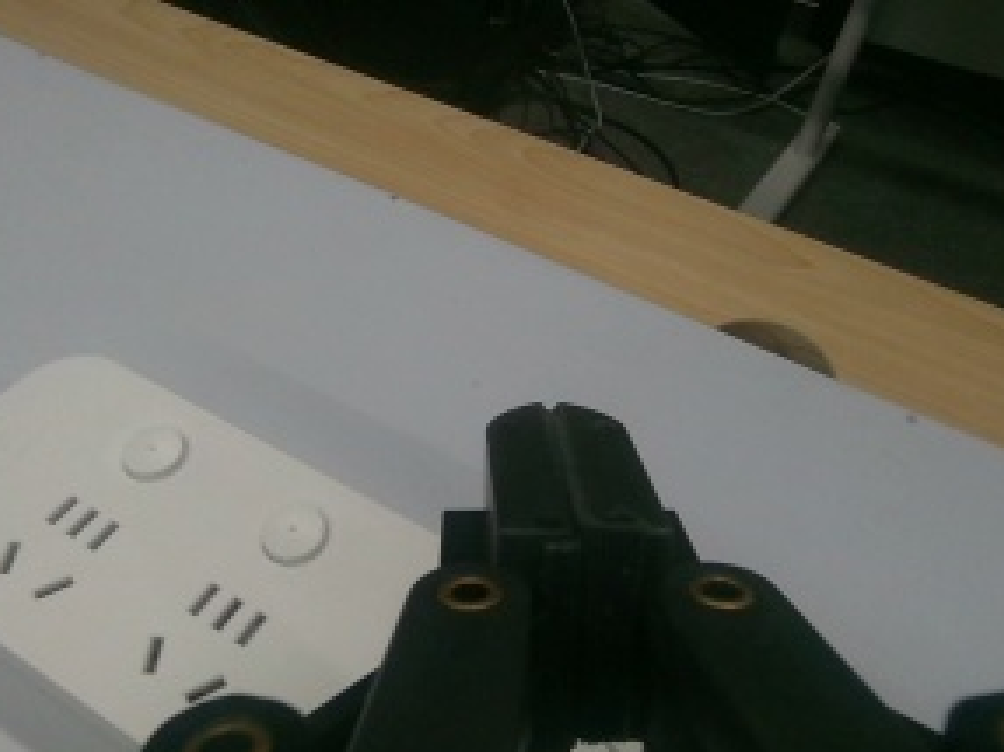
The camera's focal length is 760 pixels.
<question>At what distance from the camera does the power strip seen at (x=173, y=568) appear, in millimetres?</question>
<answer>162 millimetres</answer>
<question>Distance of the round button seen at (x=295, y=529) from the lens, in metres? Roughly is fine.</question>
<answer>0.17 metres</answer>
